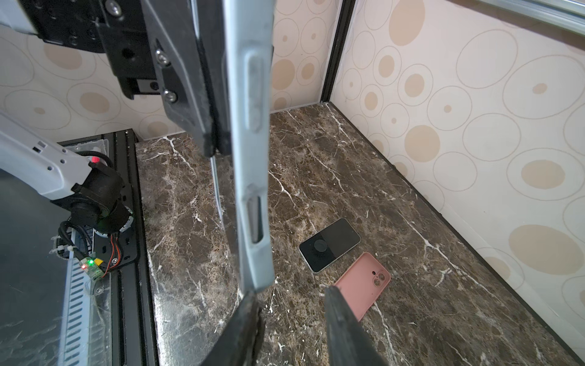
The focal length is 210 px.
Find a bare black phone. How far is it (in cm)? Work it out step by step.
Position in the image: (329, 243)
Edges: (305, 260), (353, 228)
Size in the image = √((353 - 305)² + (260 - 228)²) = 58 px
Physical size ≈ 14.4 cm
Depth = focal length · physical size / size in the image = 210 · 14.4 / 58 = 52.1 cm
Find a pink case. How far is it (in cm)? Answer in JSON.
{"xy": [361, 285], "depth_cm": 44.0}
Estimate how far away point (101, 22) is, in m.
0.11
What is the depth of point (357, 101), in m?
0.78
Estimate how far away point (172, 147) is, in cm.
60.9
